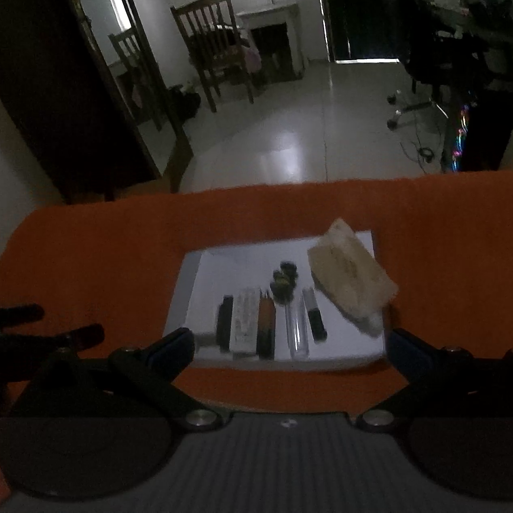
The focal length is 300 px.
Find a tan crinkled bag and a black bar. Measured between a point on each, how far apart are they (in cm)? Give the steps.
Tan crinkled bag: pixel (350, 281), depth ≈ 45.0 cm
Black bar: pixel (223, 323), depth ≈ 49.1 cm
Gap in the image plane ≈ 21.6 cm
Depth gap = 49.1 - 45.0 = 4.1 cm
Distance = √(gap in the image plane² + depth gap²) = √(21.6² + 4.1²) = 22.0 cm
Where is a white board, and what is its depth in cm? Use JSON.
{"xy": [226, 266], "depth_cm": 58.6}
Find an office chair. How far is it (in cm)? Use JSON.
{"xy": [425, 68], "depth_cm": 114.2}
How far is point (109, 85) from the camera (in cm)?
84.5
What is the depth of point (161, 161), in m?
1.359
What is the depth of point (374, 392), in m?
0.411
